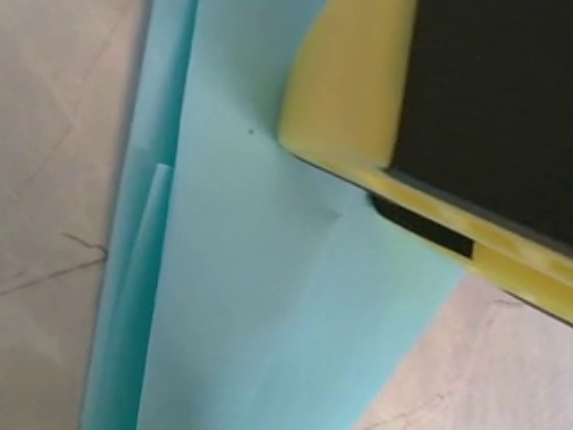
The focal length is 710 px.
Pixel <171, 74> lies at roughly 100 millimetres from the camera.
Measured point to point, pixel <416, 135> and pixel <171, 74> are 40 millimetres apart.
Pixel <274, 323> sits 116 millimetres from the camera.
